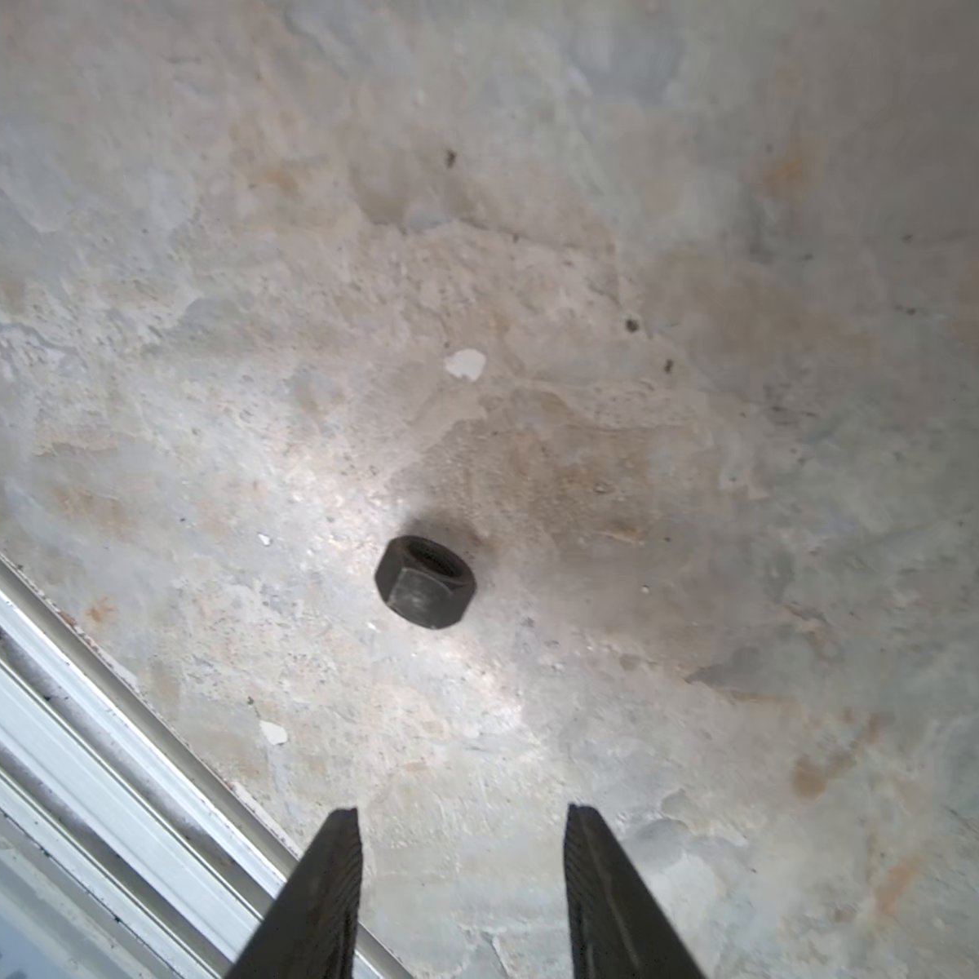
| gripper-frame up/down to the black nut at (426, 582) (inches) | up by 0.9 |
| the black nut at (426, 582) left-right offset (inches) | left by 0.3 |
| distance camera to the black nut at (426, 582) (inches) | 4.8 |
